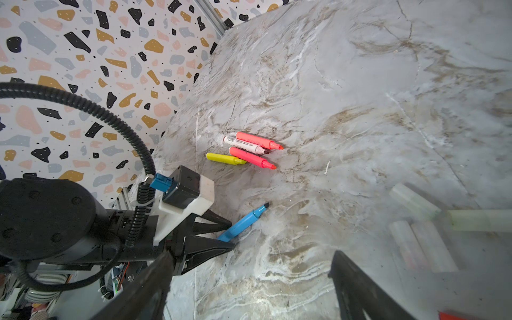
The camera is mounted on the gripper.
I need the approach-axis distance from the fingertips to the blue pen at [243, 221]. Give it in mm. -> 139 millimetres
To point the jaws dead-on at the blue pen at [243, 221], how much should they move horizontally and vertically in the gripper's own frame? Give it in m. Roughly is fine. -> left 0.01 metres / down 0.11 metres
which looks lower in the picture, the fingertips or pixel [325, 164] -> the fingertips
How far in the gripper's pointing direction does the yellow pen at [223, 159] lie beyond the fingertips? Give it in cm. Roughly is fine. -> 27 centimetres
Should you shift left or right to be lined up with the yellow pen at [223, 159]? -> left
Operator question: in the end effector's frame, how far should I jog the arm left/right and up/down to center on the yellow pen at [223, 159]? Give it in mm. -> left 56 millimetres / down 79 millimetres
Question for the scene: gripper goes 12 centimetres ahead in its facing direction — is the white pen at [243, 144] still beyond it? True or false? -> true
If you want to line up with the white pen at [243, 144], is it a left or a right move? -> left
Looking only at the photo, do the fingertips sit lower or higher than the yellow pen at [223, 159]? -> lower
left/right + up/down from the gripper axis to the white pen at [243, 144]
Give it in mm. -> left 13 millimetres / down 44 millimetres
